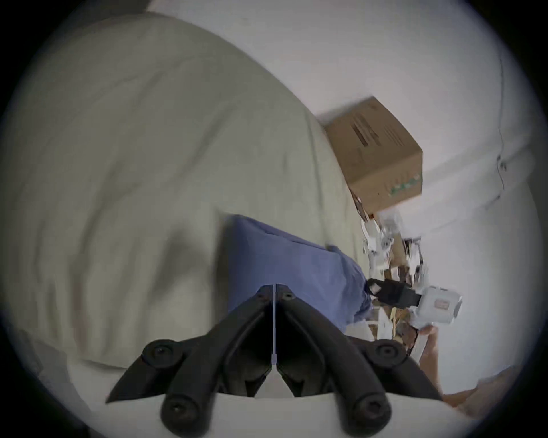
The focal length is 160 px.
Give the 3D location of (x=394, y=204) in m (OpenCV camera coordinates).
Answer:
(0.898, -0.117, 0.998)

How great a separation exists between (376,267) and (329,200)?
52.1 centimetres

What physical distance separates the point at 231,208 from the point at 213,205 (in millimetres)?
25

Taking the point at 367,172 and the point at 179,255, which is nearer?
the point at 179,255

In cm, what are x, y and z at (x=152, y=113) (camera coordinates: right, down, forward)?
(-15.6, -13.6, 13.9)

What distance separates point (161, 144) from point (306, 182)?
31.6cm

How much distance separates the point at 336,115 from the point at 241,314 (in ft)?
4.385

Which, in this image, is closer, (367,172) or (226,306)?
(226,306)

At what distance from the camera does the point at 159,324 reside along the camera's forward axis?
0.305 feet

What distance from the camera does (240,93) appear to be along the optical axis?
0.320 m

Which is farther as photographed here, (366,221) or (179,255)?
(366,221)

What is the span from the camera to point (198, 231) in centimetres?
15.3

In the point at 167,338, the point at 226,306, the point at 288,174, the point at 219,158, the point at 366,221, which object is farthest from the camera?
the point at 366,221

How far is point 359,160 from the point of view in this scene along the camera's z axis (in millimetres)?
833

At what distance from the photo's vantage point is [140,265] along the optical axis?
3.96 inches

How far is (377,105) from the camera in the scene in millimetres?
801

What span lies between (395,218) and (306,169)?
1253 mm

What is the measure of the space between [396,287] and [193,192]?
0.370m

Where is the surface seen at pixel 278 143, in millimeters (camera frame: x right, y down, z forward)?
(11, -179, 354)

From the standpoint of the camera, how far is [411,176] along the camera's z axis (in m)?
0.721

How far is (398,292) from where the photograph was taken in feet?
0.750

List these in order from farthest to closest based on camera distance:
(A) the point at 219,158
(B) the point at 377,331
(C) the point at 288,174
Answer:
1. (B) the point at 377,331
2. (C) the point at 288,174
3. (A) the point at 219,158

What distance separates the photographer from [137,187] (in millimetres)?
115
